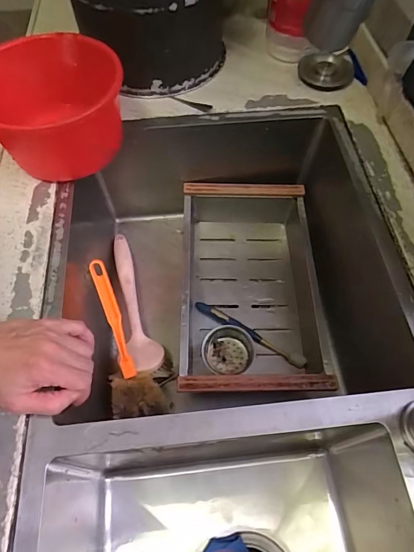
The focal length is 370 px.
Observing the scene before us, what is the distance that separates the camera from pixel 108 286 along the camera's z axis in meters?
0.485

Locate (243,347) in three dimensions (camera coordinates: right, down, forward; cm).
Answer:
(5.6, 10.9, 55.8)

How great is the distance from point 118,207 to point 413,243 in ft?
1.548

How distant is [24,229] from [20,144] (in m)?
0.096

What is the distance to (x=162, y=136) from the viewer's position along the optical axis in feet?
1.750

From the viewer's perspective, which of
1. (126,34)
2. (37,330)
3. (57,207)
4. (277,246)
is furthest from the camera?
(277,246)

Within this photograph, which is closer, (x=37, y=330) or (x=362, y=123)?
(x=37, y=330)

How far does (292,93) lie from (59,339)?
482 millimetres

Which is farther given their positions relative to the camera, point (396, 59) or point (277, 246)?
point (277, 246)

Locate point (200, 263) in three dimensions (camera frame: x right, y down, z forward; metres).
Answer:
(-0.011, -0.022, 0.631)

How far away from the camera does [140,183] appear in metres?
0.624

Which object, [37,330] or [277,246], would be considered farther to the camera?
[277,246]

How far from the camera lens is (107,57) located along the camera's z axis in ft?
1.435

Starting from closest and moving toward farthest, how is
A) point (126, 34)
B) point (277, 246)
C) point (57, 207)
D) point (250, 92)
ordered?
point (57, 207), point (126, 34), point (250, 92), point (277, 246)

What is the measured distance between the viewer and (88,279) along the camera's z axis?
0.487 meters

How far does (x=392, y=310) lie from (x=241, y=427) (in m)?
0.459

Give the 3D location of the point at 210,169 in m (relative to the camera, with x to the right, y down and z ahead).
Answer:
(0.005, -0.174, 0.600)

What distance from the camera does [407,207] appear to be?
447 mm

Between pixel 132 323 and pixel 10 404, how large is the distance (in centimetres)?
23.7

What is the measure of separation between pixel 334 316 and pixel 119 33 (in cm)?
59.6

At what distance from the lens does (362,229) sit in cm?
63.9

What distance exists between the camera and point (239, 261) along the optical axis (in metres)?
0.636

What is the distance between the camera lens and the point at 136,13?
1.498 feet
